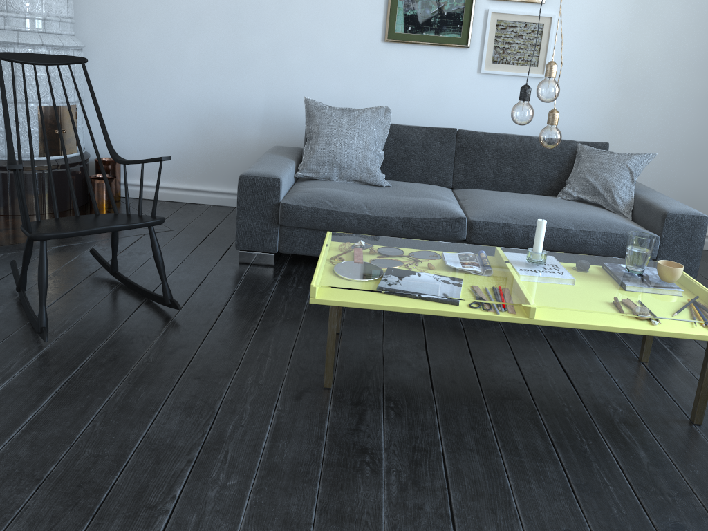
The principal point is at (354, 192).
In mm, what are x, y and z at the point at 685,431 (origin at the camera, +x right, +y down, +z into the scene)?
(1090, 783, 2002)

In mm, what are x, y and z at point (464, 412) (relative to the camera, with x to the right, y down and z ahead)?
(365, 722, 2003)

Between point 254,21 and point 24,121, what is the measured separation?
1.54 meters

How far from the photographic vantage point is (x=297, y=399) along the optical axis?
199 centimetres

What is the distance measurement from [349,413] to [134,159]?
2.94 metres

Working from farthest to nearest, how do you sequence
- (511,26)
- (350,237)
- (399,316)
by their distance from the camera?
(350,237)
(511,26)
(399,316)

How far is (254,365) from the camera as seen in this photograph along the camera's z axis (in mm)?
2185

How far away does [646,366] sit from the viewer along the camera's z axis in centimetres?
243

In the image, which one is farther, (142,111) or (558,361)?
(142,111)

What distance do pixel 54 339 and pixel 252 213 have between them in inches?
44.4

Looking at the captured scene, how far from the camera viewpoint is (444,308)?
1.93 metres

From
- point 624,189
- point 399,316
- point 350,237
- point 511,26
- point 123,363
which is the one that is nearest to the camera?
point 123,363

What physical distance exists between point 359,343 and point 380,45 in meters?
2.26

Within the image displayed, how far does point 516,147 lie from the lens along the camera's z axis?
374 cm

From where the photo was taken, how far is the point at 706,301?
387 inches

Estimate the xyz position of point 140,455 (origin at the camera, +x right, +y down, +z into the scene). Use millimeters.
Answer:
(-585, 719, 1663)

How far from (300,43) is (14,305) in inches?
93.2

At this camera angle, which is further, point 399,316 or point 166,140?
point 166,140

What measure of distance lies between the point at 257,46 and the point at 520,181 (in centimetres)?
193

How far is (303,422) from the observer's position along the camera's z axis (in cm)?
188

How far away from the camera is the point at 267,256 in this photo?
3178mm

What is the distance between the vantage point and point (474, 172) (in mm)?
3745
